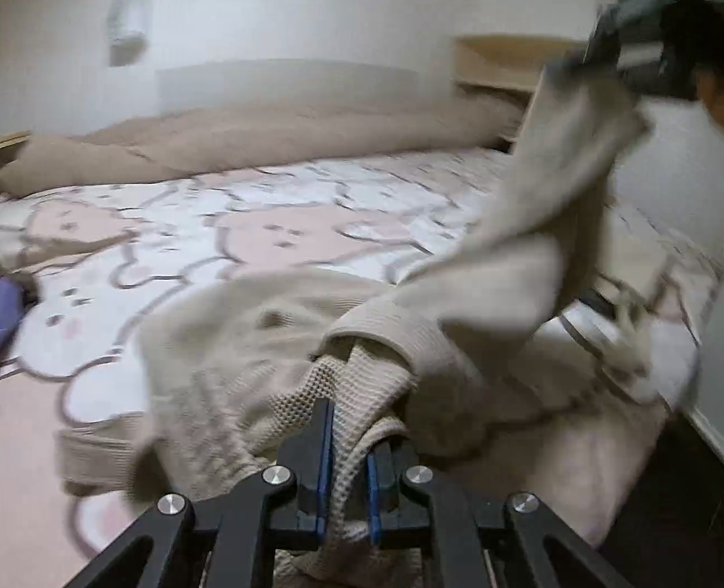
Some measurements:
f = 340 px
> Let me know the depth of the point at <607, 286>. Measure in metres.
Approx. 0.368 metres
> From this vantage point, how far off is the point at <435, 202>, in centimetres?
Approx. 74.3 centimetres
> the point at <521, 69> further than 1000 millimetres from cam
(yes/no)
Yes
